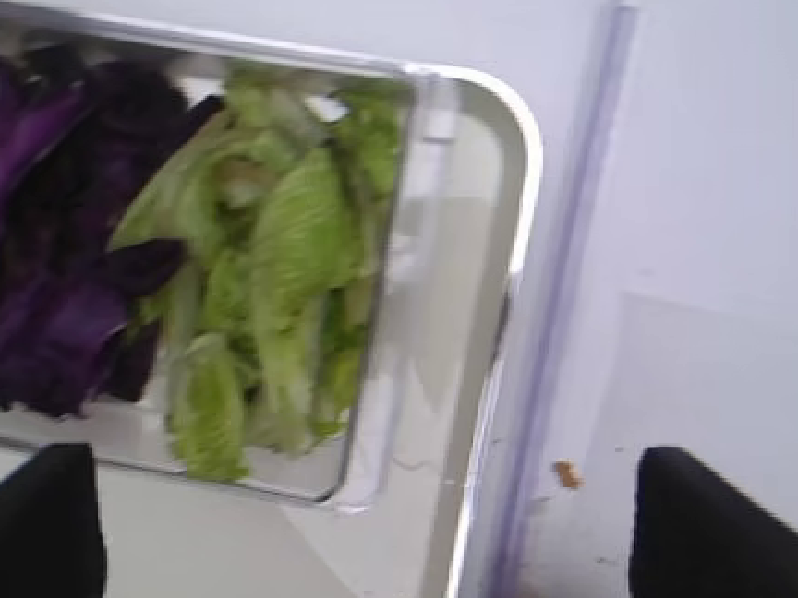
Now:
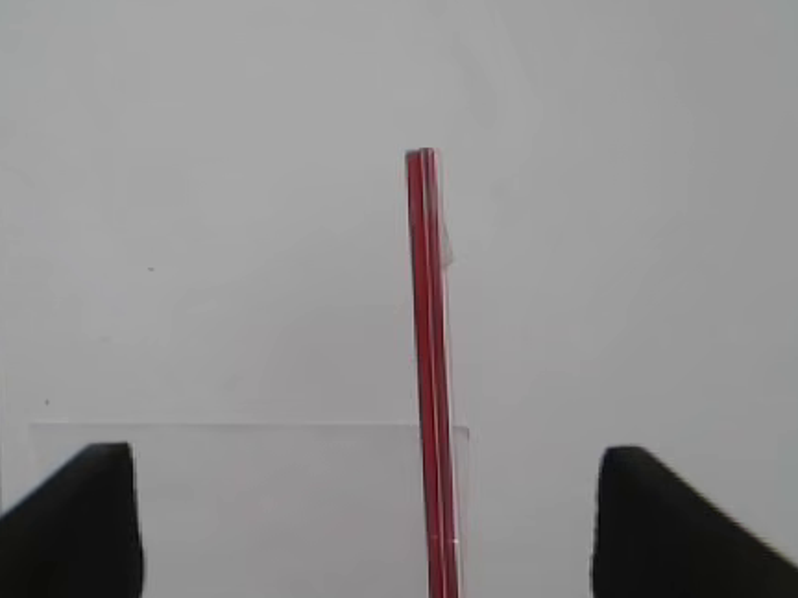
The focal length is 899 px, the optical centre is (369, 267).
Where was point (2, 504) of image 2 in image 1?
[577, 365]
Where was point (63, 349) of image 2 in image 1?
[677, 224]
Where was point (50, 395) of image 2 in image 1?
[652, 268]
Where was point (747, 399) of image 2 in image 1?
out of view
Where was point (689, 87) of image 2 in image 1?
out of view
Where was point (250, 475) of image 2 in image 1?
out of view
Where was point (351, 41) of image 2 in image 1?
out of view
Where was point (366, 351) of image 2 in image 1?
out of view
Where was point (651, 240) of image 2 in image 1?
out of view
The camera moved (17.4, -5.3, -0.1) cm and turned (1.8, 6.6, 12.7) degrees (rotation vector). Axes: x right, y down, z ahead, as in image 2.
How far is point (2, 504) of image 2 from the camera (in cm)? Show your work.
Match in image 1: (577, 365)
Lens distortion: small
With the camera's turn undone = (577, 365) rotated by (-1.8, -6.6, -12.7) degrees = (491, 355)
Disparity in x = 491 - 2 = 489 px
Pixels from centre = 491 - 369 = 122 px
Depth = (focal length * move right - pixels from centre * move ahead) / disparity = (899 * 17.4 - 122 * (-0.1)) / 489 = (15642.6 - (-12.2)) / 489 = 15654.8 / 489 = 32.0 cm
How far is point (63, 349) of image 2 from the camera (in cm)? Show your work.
Match in image 1: (677, 224)
Lens distortion: small
With the camera's turn undone = (677, 224) rotated by (-1.8, -6.6, -12.7) degrees = (552, 200)
Disparity in x = 552 - 63 = 489 px
Pixels from centre = 552 - 369 = 183 px
Depth = (focal length * move right - pixels from centre * move ahead) / disparity = (899 * 17.4 - 183 * (-0.1)) / 489 = (15642.6 - (-18.3)) / 489 = 15660.9 / 489 = 32.0 cm
